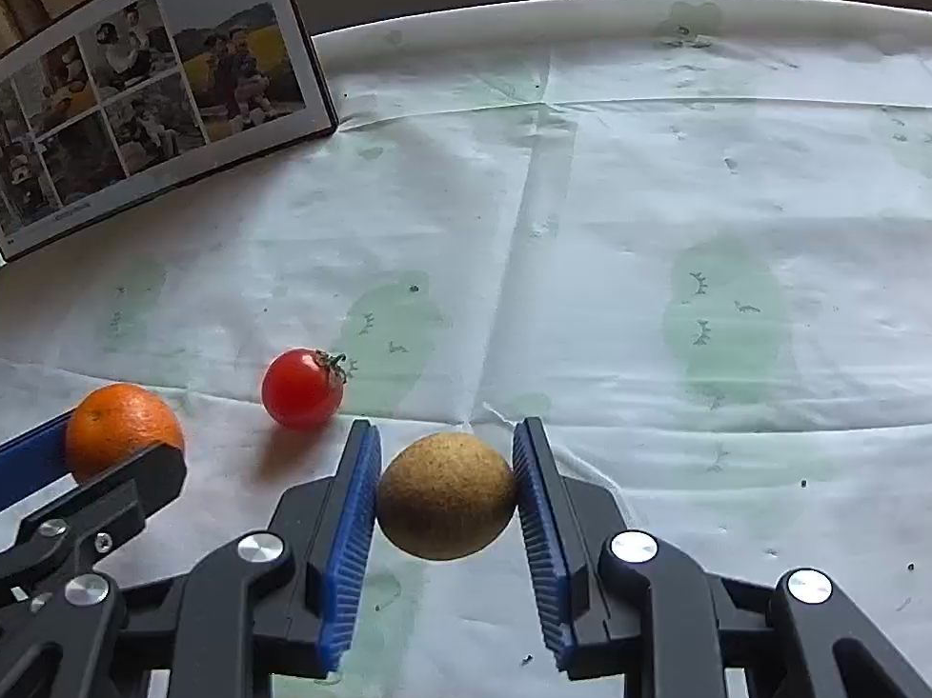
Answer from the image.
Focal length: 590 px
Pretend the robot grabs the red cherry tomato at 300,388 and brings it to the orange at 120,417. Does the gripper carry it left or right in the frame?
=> left
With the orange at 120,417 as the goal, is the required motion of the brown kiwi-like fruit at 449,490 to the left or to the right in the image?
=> left
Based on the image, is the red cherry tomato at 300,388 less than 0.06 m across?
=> yes
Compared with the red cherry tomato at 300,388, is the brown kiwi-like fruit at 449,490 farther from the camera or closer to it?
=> closer
